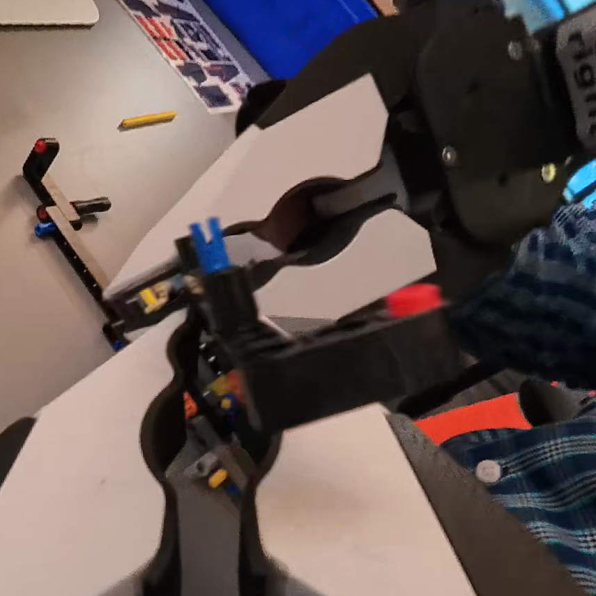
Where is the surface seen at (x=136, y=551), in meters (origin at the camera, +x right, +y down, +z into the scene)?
(-0.021, 0.032, 0.066)

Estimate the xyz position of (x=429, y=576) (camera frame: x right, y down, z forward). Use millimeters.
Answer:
(16, 34, 68)

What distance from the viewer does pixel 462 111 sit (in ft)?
0.638

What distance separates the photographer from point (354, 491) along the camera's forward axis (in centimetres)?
8.0

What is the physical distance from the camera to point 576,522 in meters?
0.231

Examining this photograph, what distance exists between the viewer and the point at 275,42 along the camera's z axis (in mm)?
662

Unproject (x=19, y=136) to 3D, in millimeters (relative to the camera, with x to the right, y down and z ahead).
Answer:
(-141, -80, 275)

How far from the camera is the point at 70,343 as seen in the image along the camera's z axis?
0.221 metres

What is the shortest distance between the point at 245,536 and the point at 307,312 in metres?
0.103

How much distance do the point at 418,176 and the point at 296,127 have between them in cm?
5.0

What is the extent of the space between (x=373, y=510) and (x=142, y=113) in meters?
0.370

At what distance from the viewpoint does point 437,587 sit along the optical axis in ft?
0.220

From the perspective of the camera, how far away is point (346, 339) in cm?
7.4

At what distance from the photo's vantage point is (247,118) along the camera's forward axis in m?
0.206

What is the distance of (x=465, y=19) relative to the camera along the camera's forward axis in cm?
19.5
